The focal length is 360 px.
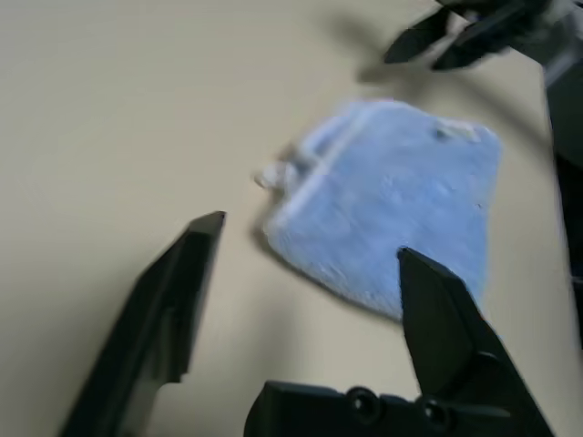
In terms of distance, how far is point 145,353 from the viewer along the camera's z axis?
7.0 centimetres

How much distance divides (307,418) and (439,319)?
0.056m

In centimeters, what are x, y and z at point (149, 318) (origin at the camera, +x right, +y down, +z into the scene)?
(-3.1, 2.1, 7.8)

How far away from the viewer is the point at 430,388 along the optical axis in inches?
3.87

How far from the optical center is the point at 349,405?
0.063 metres

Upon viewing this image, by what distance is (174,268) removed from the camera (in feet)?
0.303

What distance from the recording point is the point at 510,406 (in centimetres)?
7.7

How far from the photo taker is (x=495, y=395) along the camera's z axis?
82 millimetres

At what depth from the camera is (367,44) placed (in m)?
0.360

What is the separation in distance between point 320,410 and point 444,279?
0.060m

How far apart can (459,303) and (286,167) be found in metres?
0.151

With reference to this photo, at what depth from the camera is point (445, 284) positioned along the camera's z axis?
0.103 meters

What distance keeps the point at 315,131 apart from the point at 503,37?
17.9cm

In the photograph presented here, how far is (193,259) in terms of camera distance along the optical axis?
3.85 inches

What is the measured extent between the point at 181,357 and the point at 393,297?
129mm

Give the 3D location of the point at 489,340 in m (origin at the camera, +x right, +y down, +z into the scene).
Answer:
(0.048, 0.029, 0.086)

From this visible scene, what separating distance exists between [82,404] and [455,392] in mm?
84

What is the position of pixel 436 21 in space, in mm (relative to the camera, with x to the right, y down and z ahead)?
(128, -176, 313)
